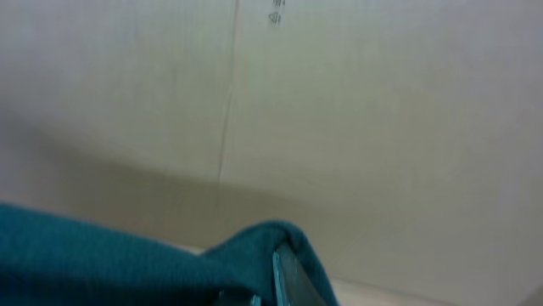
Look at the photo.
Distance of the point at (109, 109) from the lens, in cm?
43.7

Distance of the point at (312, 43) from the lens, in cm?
35.3

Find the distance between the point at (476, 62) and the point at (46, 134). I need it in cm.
67.6

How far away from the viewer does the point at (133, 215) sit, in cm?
58.9

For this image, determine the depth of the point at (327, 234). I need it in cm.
54.0

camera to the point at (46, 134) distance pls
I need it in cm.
48.3

